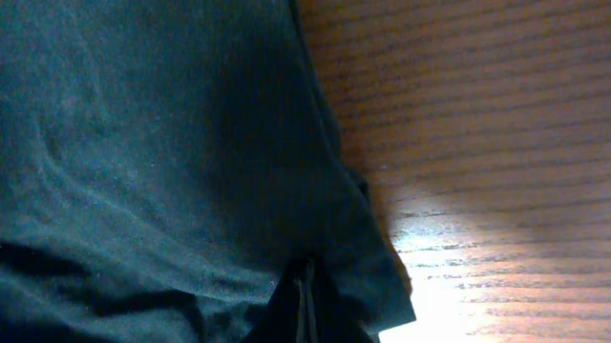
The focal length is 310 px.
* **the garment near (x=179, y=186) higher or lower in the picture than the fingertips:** higher
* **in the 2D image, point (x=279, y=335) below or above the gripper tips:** below
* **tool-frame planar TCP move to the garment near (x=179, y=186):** 38 millimetres left; 27 millimetres up
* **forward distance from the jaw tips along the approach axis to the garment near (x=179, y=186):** 13 millimetres
